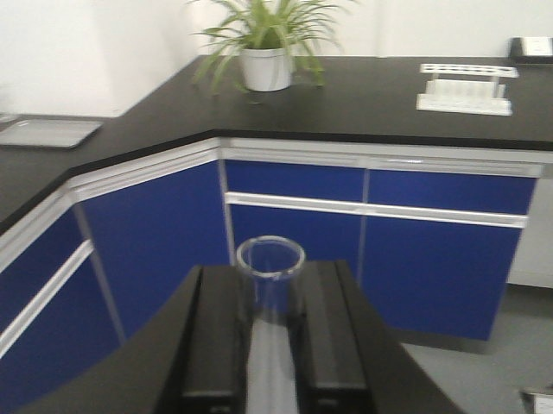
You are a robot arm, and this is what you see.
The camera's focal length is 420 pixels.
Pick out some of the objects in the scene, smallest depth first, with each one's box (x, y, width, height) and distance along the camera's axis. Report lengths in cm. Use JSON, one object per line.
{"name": "blue kitchen cabinet", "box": [0, 210, 83, 122], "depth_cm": 83.6}
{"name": "blue kitchen cabinet", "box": [0, 259, 118, 154], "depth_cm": 100.2}
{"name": "blue kitchen cabinet", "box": [368, 170, 168, 45], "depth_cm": 105.7}
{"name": "white dish rack", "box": [416, 64, 102, 52], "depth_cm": 109.1}
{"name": "blue kitchen cabinet", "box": [83, 162, 146, 174], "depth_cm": 111.9}
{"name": "blue kitchen cabinet", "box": [225, 160, 140, 42], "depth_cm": 112.4}
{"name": "blue kitchen cabinet", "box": [362, 216, 158, 124], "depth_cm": 120.9}
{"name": "blue kitchen cabinet", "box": [232, 205, 130, 69], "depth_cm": 120.9}
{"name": "green potted plant", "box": [193, 0, 147, 92], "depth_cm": 122.4}

